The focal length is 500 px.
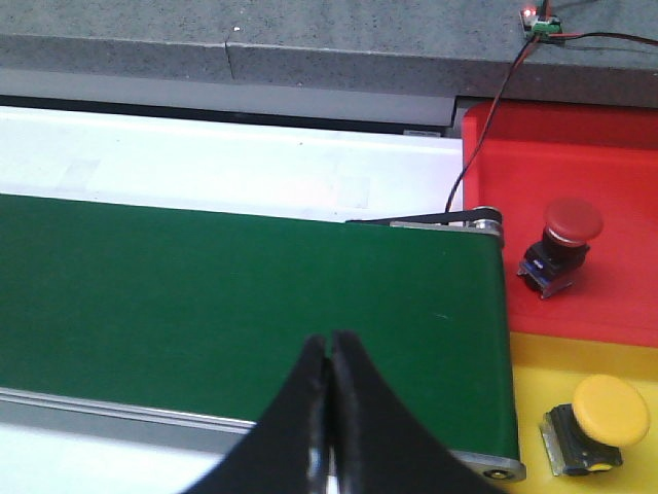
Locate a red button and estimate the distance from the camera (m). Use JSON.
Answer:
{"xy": [564, 235], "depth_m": 0.340}

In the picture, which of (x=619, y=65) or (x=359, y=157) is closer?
(x=619, y=65)

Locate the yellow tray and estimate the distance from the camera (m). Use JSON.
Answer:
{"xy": [545, 360], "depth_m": 0.352}

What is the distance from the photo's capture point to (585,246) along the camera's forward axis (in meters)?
0.357

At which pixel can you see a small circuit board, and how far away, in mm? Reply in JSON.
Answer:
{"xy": [542, 23], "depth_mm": 444}

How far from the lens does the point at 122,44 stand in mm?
488

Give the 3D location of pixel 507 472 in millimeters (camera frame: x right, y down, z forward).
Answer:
(90, 121, 261)

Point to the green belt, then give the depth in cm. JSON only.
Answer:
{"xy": [238, 289], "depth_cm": 33.3}

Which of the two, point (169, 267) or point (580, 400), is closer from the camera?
point (580, 400)

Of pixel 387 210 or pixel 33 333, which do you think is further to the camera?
pixel 387 210

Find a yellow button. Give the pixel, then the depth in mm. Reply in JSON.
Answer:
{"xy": [601, 420], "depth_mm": 262}

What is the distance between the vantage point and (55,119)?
1.866 ft

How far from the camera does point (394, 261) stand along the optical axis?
1.115 ft

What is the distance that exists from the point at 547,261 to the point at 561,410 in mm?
108

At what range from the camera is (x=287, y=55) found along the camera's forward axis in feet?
1.539

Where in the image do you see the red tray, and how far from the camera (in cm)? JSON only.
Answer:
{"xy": [607, 175], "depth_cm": 47.1}

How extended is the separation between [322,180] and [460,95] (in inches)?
5.97

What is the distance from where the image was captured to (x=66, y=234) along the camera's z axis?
36.8 centimetres

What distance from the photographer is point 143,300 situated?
0.330 metres

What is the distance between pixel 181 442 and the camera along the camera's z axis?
0.331 metres

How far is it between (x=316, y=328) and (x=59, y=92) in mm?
450

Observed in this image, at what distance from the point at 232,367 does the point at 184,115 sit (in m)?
0.355

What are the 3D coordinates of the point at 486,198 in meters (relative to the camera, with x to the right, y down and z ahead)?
(0.141, -0.035, 0.461)
